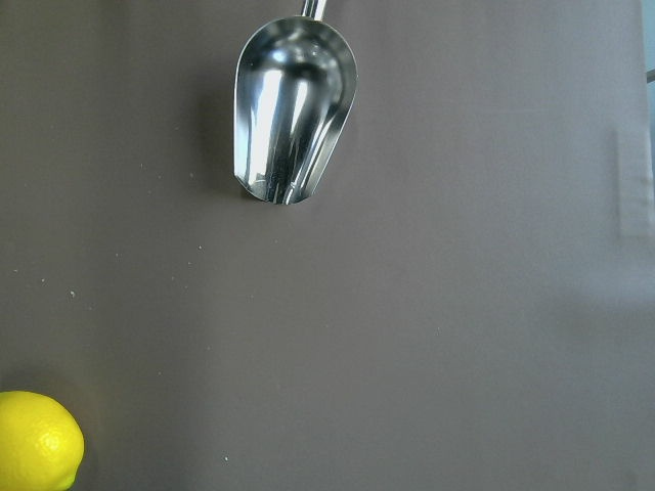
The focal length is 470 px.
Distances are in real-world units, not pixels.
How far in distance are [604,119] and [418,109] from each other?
0.171 m

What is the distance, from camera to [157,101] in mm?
410

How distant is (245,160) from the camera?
0.393 metres

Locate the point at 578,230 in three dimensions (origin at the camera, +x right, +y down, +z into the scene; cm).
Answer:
(22.4, -1.2, 42.4)

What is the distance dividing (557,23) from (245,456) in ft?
1.556

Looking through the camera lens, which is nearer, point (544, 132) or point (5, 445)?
point (5, 445)

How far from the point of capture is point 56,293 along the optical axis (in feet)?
1.307

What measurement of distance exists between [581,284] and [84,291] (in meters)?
0.433

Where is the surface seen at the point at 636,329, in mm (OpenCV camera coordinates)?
(275, 77, 423)

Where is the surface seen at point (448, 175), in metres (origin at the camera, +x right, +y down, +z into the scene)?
(0.106, -0.061, 0.419)

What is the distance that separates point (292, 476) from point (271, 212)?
0.741 ft

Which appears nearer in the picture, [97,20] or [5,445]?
[5,445]

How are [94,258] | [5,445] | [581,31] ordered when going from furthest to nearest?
[581,31], [94,258], [5,445]

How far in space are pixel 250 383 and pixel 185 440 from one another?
7.1 centimetres

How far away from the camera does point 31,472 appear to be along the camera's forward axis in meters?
0.339

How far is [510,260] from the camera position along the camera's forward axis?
41.9cm

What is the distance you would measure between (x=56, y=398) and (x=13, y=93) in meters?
0.262

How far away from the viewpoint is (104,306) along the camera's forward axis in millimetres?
400

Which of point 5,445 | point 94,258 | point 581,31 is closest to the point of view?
point 5,445

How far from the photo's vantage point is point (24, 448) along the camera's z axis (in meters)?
0.339

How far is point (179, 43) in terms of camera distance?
41.3 centimetres

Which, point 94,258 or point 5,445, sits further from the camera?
point 94,258

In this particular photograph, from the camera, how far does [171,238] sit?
0.405 metres
